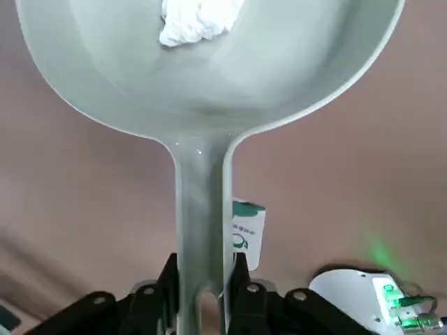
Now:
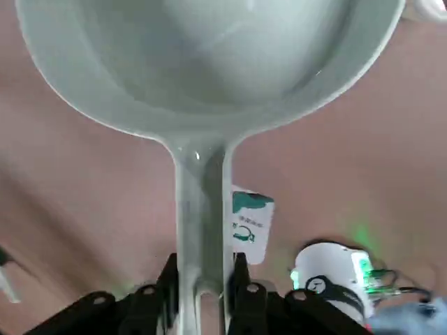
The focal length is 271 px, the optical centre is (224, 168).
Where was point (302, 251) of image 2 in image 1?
[313, 281]
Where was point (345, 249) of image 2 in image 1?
[363, 275]
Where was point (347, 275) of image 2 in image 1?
[369, 310]
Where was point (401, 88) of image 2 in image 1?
[380, 77]
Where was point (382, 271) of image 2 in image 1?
[417, 297]
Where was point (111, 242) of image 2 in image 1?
[116, 289]
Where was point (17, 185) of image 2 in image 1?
[18, 245]
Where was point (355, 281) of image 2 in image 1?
[380, 318]
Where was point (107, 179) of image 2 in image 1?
[94, 228]
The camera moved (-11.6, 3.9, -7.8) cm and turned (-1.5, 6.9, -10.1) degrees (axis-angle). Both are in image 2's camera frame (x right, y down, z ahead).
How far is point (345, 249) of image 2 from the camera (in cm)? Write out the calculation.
Match in image 1: (363, 275)
Lens distortion: small
With the camera's turn undone = (363, 275) rotated by (1.5, -6.9, 10.1) degrees = (304, 281)
Disparity in x = 304 - 345 = -41 px
Pixels from centre = 304 - 224 = 80 px
Depth = (focal length * move right - pixels from centre * move ahead) / disparity = (271 * (-11.6) - 80 * (-7.8)) / (-41) = (-3143.6 - (-624)) / (-41) = -2519.6 / (-41) = 61.5 cm
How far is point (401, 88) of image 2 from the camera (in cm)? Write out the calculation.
Match in image 1: (380, 77)
Lens distortion: small
With the camera's turn undone = (380, 77) rotated by (1.5, -6.9, 10.1) degrees = (353, 100)
Disparity in x = 353 - 401 = -48 px
Pixels from centre = 353 - 224 = 129 px
Depth = (focal length * move right - pixels from centre * move ahead) / disparity = (271 * (-11.6) - 129 * (-7.8)) / (-48) = (-3143.6 - (-1006.2)) / (-48) = -2137.4 / (-48) = 44.5 cm
